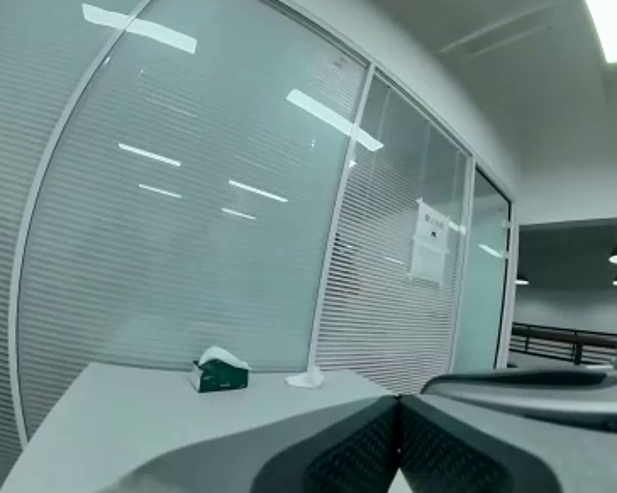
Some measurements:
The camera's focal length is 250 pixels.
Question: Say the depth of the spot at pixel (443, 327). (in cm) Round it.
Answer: 142 centimeters

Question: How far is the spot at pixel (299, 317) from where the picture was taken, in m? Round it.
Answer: 1.04 meters

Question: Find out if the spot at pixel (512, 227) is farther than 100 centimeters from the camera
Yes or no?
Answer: yes

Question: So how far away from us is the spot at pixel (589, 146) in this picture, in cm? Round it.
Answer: 139 centimeters

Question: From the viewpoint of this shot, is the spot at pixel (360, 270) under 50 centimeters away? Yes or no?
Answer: no

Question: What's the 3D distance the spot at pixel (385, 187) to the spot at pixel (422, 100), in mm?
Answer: 714 millimeters

